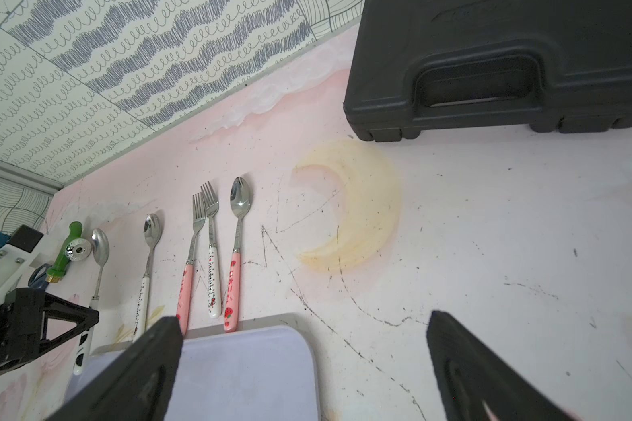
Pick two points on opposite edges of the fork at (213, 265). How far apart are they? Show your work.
Real size ≈ 19.1 cm
Edges: (209, 181), (217, 318)
Size in pixels = sqrt((217 - 209)^2 + (318 - 181)^2) = 137 px
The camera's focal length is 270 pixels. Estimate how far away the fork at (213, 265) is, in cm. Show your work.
Distance = focal length * real size / size in pixels = 270 * 19.1 / 137 = 37.6 cm
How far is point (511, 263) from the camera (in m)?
0.21
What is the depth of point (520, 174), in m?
0.24
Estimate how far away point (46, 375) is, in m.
0.42
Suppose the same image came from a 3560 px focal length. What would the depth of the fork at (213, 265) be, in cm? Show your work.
Distance = focal length * real size / size in pixels = 3560 * 19.1 / 137 = 496.3 cm
